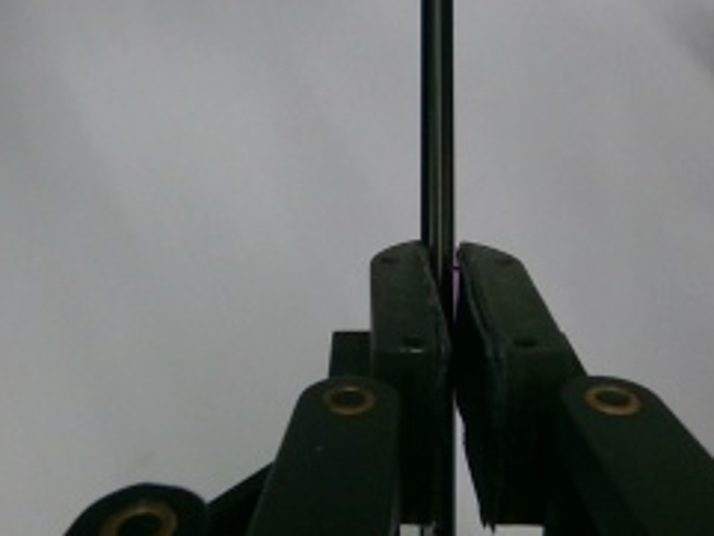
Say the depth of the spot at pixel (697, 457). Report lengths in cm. 6.0 centimetres
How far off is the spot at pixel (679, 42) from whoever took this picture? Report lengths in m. 0.223 metres
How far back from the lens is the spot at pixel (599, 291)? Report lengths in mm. 199 millimetres
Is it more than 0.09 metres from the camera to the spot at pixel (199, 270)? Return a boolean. true
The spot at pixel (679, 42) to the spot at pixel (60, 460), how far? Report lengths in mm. 250 millimetres
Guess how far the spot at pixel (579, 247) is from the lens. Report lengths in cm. 20.4 centimetres
